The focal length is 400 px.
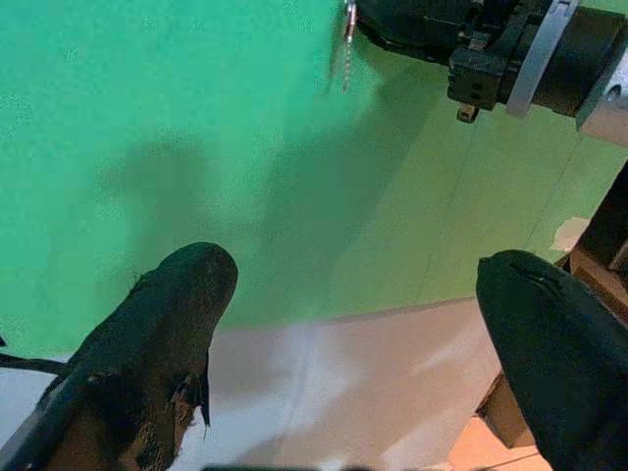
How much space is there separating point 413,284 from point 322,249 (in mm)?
116

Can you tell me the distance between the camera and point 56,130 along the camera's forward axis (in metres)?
0.220

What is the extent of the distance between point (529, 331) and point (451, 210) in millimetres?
284

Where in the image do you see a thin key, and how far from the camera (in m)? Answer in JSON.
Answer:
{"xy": [349, 27], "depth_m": 0.229}

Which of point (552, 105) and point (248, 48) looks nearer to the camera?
point (552, 105)

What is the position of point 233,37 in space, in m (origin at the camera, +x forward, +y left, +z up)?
(0.222, 0.047, 0.110)

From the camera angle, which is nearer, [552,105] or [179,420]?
[179,420]

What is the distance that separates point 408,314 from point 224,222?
230mm

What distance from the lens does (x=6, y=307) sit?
0.270 meters

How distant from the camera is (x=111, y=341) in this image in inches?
2.46

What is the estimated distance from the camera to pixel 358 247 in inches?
13.38

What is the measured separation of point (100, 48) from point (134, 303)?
0.625 ft

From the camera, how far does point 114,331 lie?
6.5 centimetres

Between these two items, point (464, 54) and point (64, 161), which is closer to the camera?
point (464, 54)

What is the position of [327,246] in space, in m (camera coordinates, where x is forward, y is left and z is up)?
(0.328, -0.008, -0.010)

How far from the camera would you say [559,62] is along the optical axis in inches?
6.74

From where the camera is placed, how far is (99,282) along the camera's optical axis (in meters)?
0.281

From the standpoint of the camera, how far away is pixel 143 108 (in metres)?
0.227
